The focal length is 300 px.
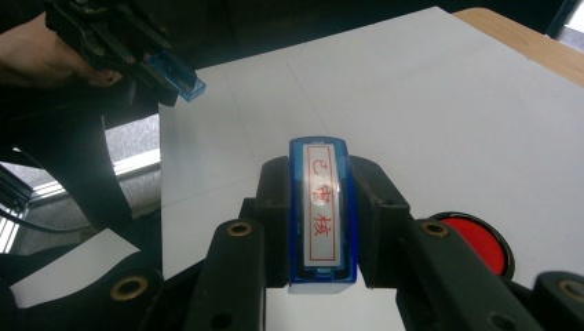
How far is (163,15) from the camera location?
1.003 metres

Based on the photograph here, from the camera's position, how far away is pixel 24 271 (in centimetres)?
30.3

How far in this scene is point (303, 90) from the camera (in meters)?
0.414

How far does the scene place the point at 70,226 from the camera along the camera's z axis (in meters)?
1.136

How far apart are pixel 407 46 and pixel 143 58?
0.367 metres

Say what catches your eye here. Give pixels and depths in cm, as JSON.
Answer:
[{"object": "blue stamp", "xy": [321, 214], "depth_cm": 8.7}]

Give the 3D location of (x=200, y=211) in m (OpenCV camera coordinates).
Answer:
(-0.092, 0.047, 0.302)

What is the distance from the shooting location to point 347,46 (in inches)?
18.64

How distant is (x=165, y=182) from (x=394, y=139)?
25.8 centimetres

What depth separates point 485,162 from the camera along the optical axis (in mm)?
298

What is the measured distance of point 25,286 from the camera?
283 mm

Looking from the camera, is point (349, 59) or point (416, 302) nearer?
point (416, 302)

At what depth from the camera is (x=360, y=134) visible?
34.5 centimetres

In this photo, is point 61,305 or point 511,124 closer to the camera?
point 61,305

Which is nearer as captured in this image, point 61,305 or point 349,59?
point 61,305

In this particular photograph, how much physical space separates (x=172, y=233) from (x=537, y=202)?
1.103ft

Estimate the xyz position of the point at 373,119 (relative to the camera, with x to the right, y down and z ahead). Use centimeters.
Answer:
(9.9, -5.5, 35.9)

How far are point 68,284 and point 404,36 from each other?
1.777 ft
